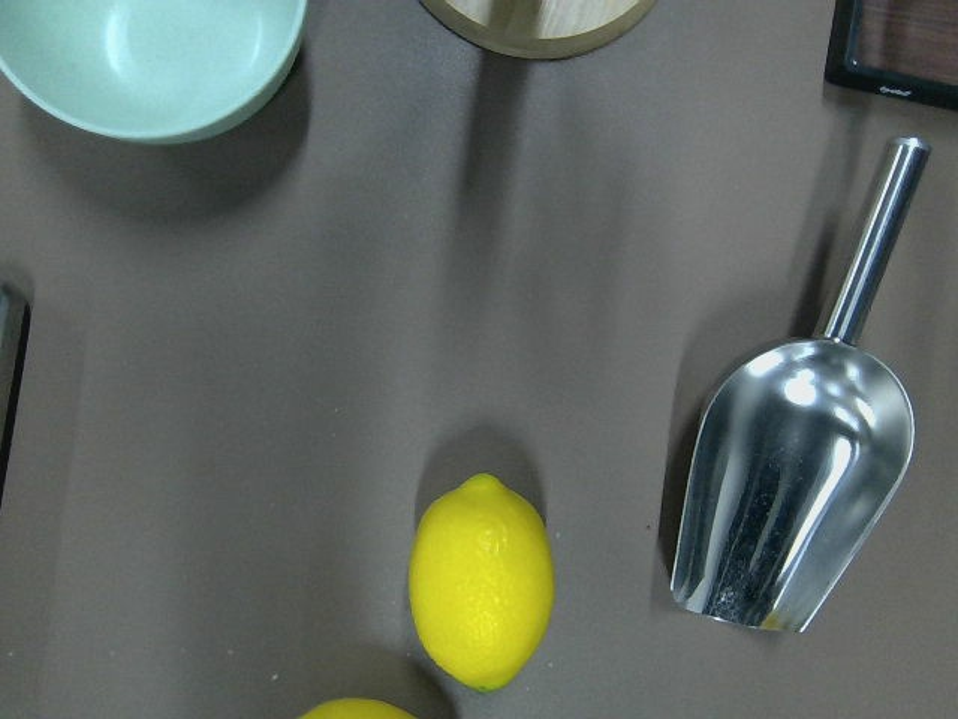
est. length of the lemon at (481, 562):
4 inches
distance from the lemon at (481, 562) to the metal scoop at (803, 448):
6 inches
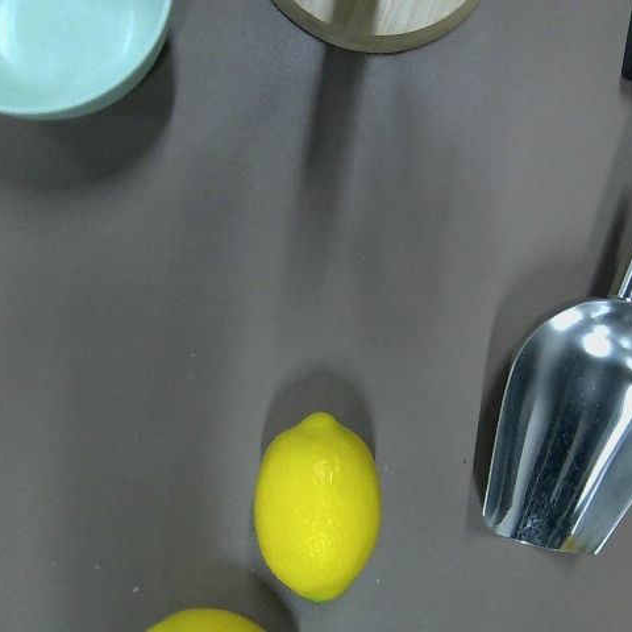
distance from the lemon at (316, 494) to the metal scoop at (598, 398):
6 inches
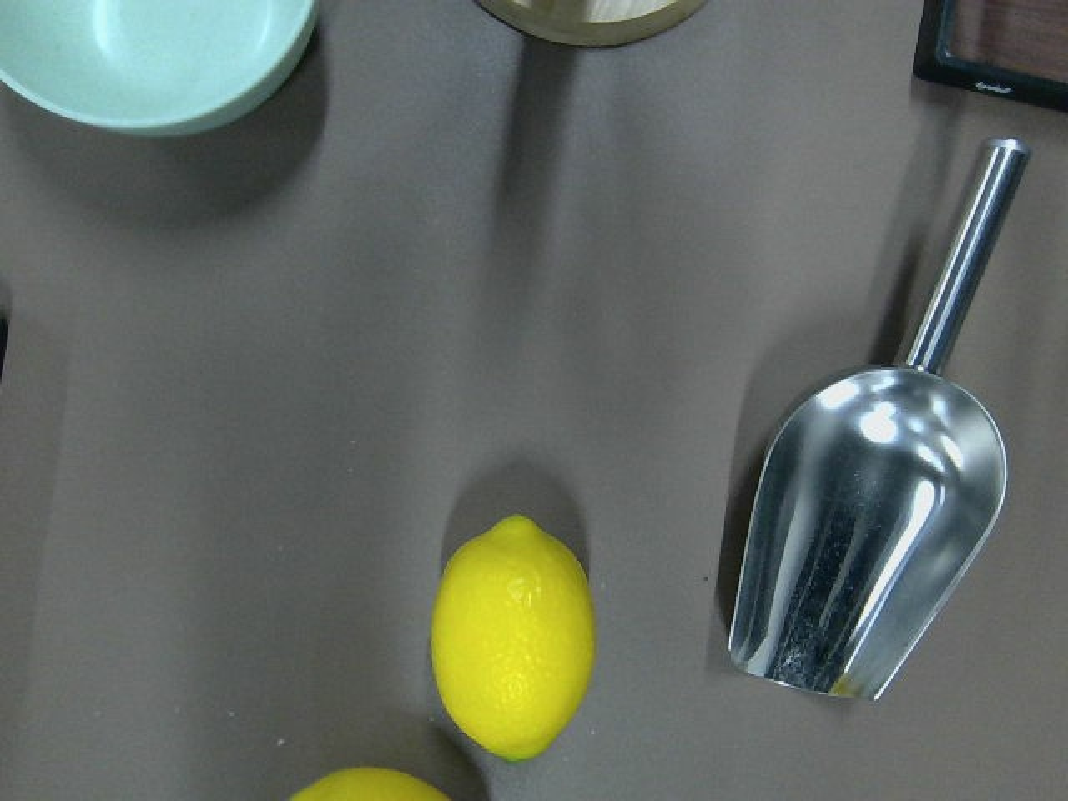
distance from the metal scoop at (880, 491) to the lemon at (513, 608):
6 inches
